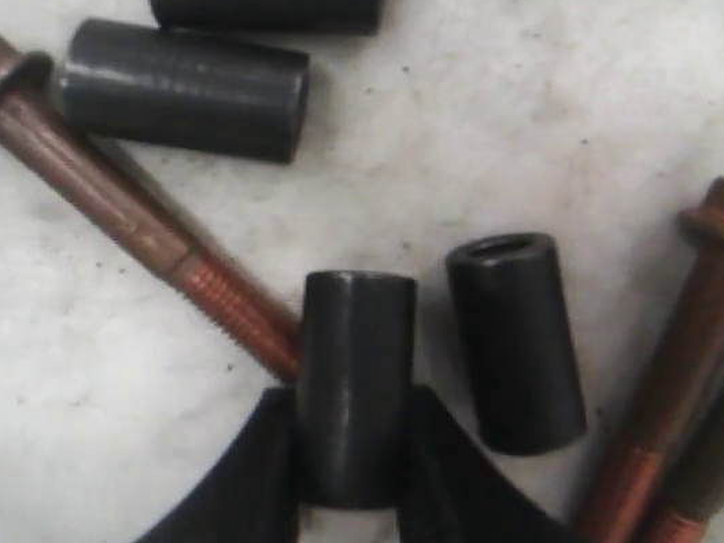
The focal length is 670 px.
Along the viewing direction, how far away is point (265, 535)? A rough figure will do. Depth: 7cm.
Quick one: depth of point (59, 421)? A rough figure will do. Roughly 12cm.
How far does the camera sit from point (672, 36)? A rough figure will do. That's 11cm.
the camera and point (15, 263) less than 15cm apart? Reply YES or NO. YES
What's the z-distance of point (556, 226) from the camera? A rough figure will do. The depth is 12cm.
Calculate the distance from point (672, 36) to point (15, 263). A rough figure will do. Somewhere around 12cm.
